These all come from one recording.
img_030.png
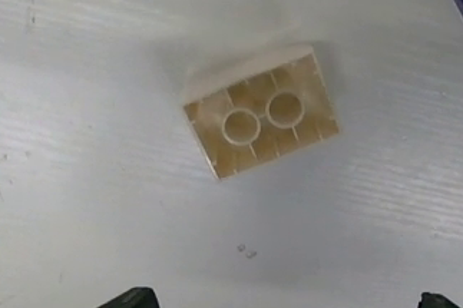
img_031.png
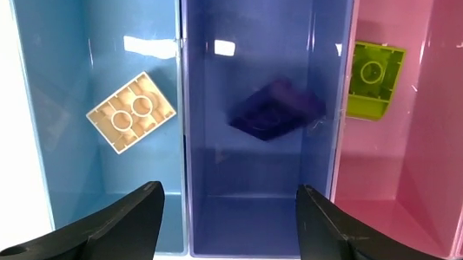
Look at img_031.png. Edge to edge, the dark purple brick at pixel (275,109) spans 1.9 in.
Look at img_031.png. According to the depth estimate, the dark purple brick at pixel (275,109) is 8.7 in from the camera.
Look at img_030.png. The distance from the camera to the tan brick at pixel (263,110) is 7.3 in.
